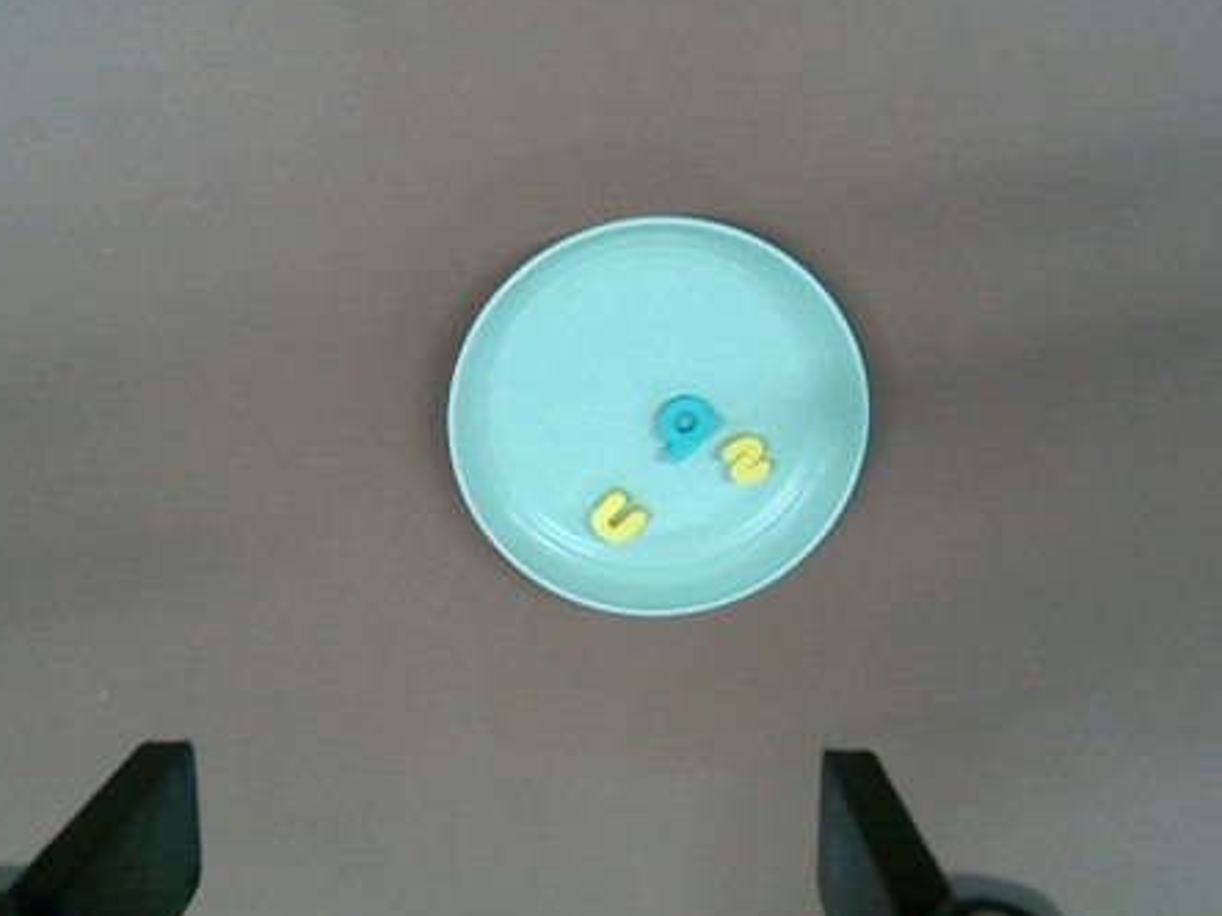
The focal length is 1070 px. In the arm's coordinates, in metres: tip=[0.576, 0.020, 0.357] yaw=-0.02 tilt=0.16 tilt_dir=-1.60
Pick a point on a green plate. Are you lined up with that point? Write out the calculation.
Green plate: at (555, 365)
Where the gripper would land: (558, 309)
Error right in the image ≈ -0.001 m
Error up in the image ≈ -0.028 m
Image right, in the arm's axes = (cos(yaw), sin(yaw)) = (cos(-0.02), sin(-0.02)) = (1.000, -0.020)
Image up, in the arm's axes = (-sin(yaw), cos(yaw)) = (0.020, 1.000)
Move = error right × image right + error up × image up = -0.001 × (1.000, -0.020) + (-0.028) × (0.020, 1.000) = (-0.002, -0.028) m
Target = tip + move = (0.576, 0.020) + (-0.002, -0.028) = (0.574, -0.008) m
Length of the move = √((-0.002)² + (-0.028)²) = 0.028 m
Lined up (within 0.02 m)? 0.028 ≥ 0.02, so no
